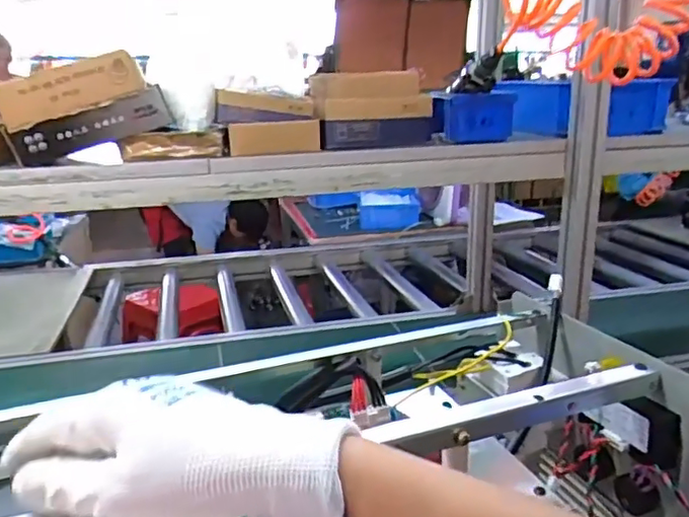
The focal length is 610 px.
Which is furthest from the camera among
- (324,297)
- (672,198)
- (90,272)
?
(672,198)

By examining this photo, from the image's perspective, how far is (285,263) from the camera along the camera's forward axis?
195.0 centimetres

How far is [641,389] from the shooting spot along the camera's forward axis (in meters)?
0.412

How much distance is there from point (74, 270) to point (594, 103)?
1456mm

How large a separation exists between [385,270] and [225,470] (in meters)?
1.498

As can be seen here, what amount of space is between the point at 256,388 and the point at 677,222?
2.220 m

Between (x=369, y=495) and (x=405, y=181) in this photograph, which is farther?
(x=405, y=181)

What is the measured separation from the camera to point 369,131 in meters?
0.918

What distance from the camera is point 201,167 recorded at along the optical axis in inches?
33.14

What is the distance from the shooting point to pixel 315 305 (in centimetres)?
213.7

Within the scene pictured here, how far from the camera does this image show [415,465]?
0.841 ft

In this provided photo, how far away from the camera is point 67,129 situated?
79.8cm

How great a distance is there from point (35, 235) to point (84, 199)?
44.05 inches

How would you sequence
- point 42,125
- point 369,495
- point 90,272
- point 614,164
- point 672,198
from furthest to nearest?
point 672,198
point 90,272
point 614,164
point 42,125
point 369,495

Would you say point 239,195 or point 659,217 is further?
point 659,217

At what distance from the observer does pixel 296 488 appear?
241 millimetres

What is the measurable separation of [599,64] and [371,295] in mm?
1446

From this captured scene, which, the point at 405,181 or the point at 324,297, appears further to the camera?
the point at 324,297

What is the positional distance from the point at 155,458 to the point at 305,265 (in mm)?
1689

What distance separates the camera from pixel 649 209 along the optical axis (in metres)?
2.420

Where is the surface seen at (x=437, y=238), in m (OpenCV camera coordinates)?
(0.317, -0.068, 2.089)

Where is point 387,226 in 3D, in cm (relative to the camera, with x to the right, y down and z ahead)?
(14.3, -10.6, 203.2)

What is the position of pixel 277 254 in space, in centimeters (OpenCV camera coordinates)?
(-21.8, -1.1, 197.7)
